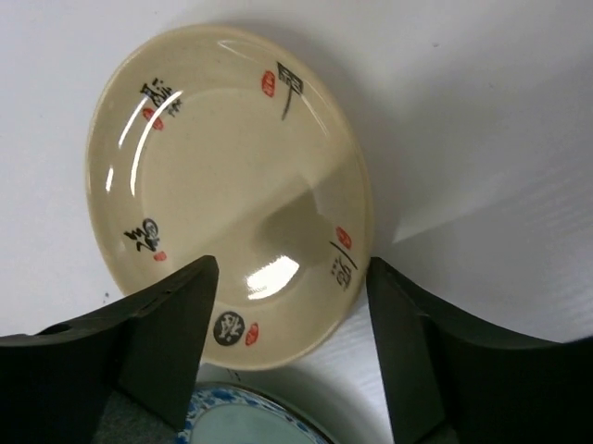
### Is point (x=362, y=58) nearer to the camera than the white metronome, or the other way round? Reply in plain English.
This photo doesn't show any white metronome.

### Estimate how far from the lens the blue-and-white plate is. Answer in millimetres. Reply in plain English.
About 193 millimetres.

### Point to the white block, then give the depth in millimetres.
There isn't a white block in this view.

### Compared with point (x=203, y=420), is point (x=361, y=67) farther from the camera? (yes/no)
No

